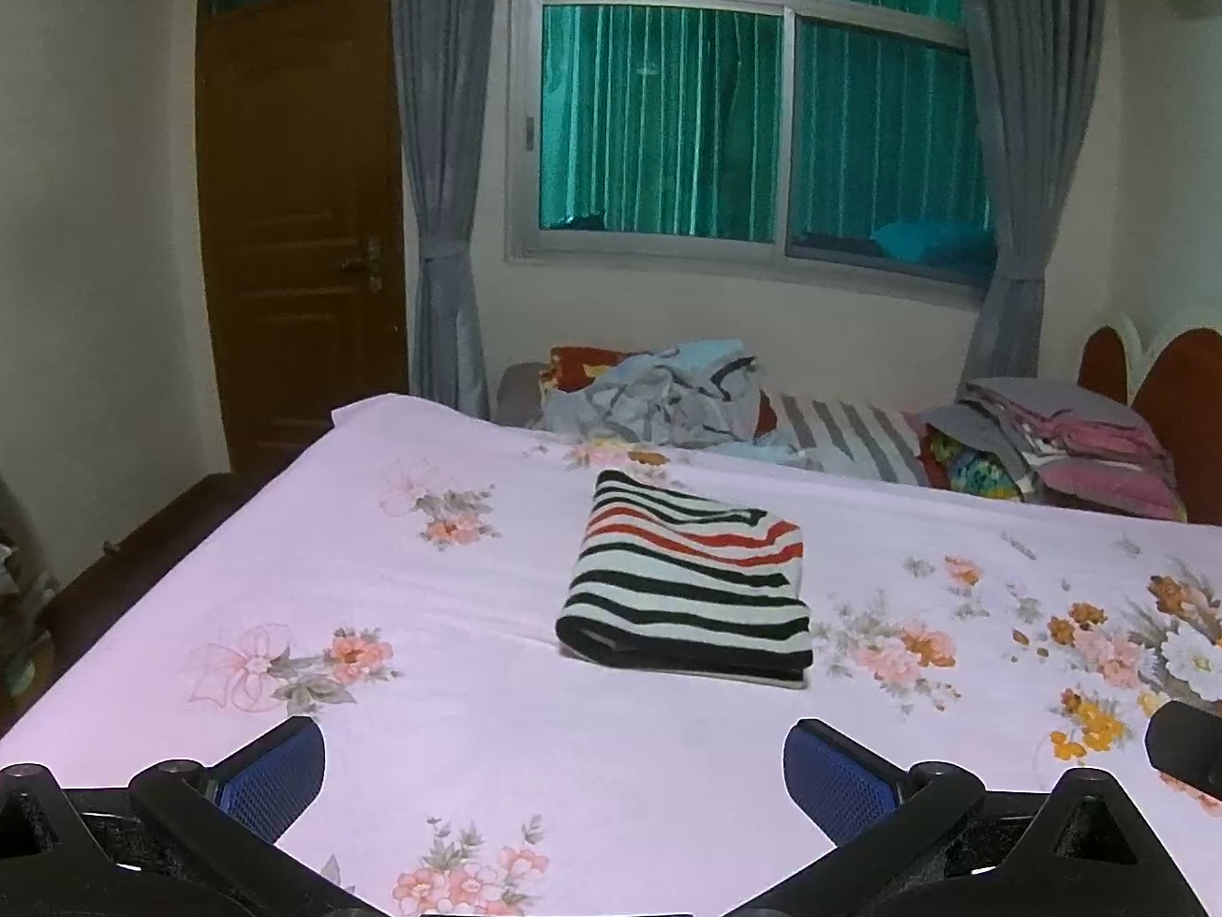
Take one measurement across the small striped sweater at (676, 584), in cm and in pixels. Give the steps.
Physical size ≈ 22.4 cm
Edges: (578, 559), (808, 620)
Size in pixels = √((808 − 578)² + (620 − 559)²) = 238 px
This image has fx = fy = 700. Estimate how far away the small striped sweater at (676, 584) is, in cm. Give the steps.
Distance from the camera = focal length × physical size / size in pixels = 700 × 22.4 / 238 = 65.9 cm
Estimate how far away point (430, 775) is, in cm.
46.9
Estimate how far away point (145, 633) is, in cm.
56.2
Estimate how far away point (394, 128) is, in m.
1.902
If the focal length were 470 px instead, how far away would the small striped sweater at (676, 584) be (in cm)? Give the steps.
Distance from the camera = focal length × physical size / size in pixels = 470 × 22.4 / 238 = 44.2 cm
